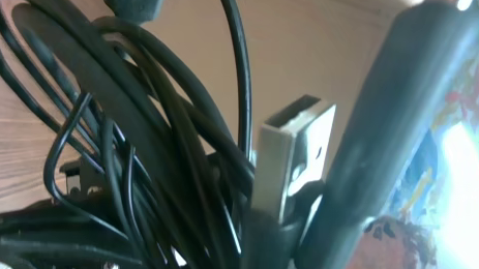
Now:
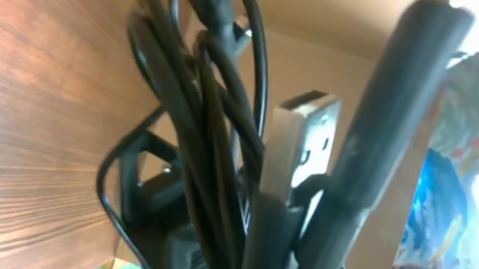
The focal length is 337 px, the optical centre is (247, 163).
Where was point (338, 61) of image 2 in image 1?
[316, 7]
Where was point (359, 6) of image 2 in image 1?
out of view
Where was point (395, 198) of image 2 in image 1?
hidden
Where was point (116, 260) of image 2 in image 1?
hidden
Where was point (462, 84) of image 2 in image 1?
hidden
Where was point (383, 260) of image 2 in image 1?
hidden
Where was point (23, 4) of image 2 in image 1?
out of view
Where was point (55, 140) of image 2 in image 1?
[2, 88]
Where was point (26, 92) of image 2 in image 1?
out of view
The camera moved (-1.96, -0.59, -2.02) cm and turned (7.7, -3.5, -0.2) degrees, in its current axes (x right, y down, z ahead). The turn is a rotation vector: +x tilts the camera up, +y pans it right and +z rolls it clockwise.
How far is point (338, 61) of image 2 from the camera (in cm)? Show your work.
In image 1: (316, 7)
Lens distortion: small
With the camera's turn undone = (316, 7) rotated by (-7.7, 3.5, 0.2) degrees = (334, 58)
Shift in x = 334 - 338 = -4 px, too small to triangulate
Depth: about 97.4 cm
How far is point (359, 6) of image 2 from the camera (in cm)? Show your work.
In image 1: out of view, so can't triangulate
Depth: about 75.4 cm
